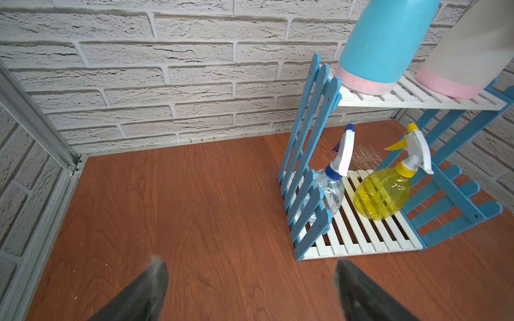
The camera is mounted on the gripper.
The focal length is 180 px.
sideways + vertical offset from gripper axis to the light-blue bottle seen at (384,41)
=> 15.2 centimeters right and 11.4 centimeters up
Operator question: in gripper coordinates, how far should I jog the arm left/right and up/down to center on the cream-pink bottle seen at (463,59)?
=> 28.7 centimeters right and 9.8 centimeters up
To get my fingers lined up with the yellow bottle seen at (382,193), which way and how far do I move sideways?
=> 27.8 centimeters right
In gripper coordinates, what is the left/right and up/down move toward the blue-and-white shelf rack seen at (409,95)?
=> 22.6 centimeters right and 5.6 centimeters up
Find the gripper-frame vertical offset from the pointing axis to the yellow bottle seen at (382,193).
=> 13.5 centimeters down
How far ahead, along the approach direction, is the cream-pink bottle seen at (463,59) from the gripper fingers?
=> 21.9 centimeters
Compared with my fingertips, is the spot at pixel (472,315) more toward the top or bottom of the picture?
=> Bottom
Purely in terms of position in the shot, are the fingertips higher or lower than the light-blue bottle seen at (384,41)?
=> Lower
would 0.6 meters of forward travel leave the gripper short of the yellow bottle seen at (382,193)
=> No
